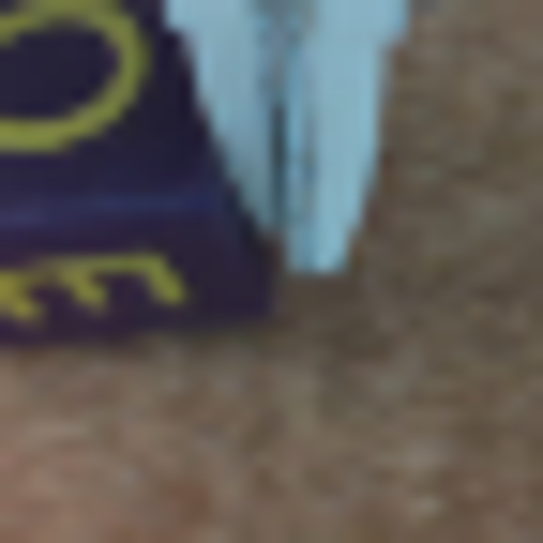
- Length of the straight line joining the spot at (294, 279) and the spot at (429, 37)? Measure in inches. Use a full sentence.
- Measured in 3D, the distance from the spot at (294, 279) to the spot at (429, 37) is 1.5 in.
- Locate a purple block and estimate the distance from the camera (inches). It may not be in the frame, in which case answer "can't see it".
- (22, 188), 9.1 in
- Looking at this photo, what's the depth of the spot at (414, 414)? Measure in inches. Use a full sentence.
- Measured from the camera, the spot at (414, 414) is 7.3 in away.
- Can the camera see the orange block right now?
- no
